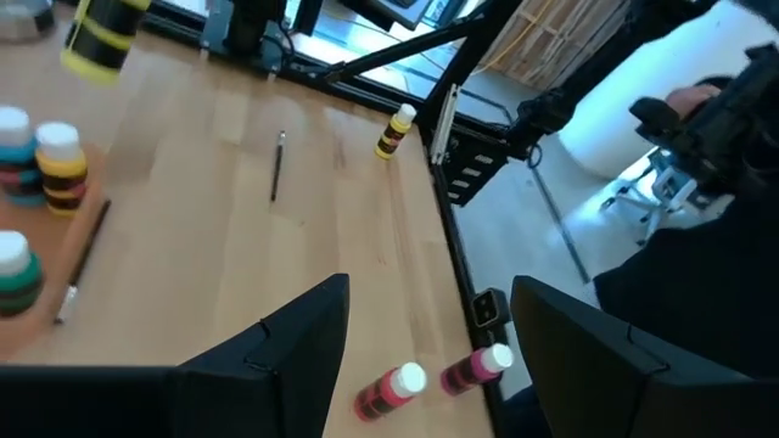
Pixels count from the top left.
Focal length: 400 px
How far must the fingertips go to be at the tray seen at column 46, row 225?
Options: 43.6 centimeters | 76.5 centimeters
43.6 centimeters
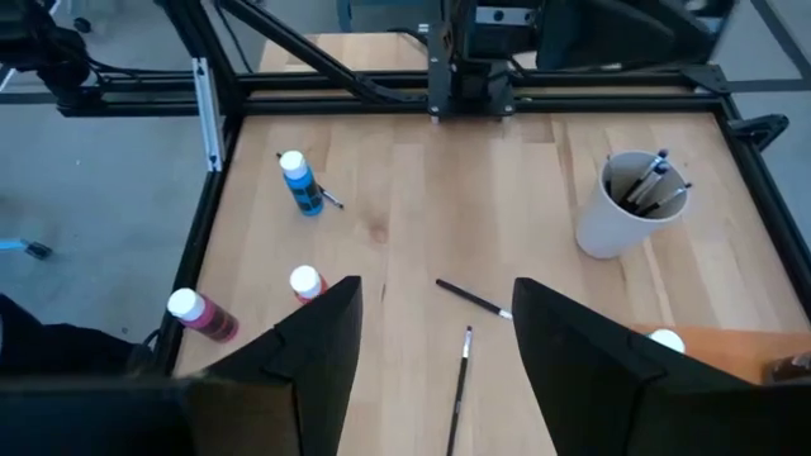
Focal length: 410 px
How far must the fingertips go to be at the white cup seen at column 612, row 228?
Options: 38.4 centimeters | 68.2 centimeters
38.4 centimeters
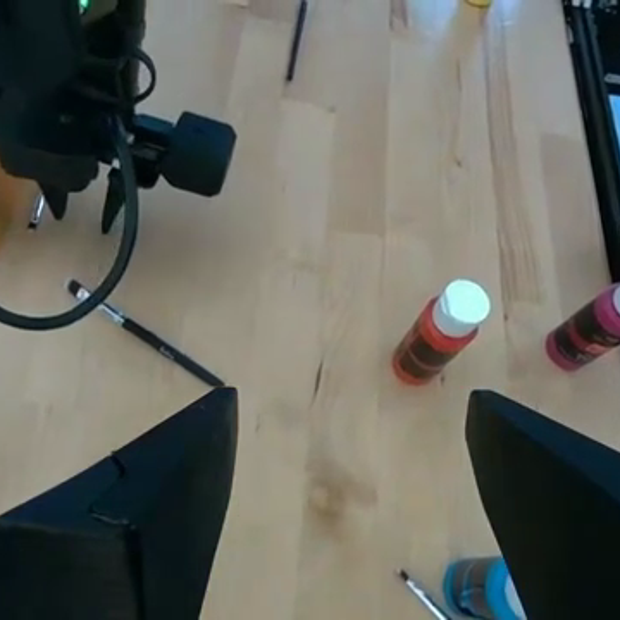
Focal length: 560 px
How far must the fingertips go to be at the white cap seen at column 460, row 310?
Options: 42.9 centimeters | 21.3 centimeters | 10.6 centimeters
21.3 centimeters
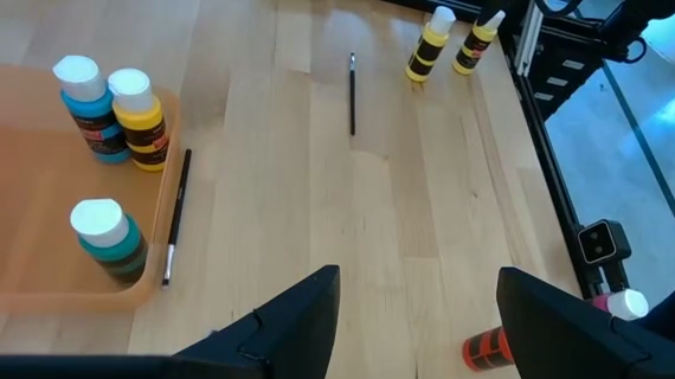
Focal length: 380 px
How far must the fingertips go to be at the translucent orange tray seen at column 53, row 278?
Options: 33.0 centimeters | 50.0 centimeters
33.0 centimeters
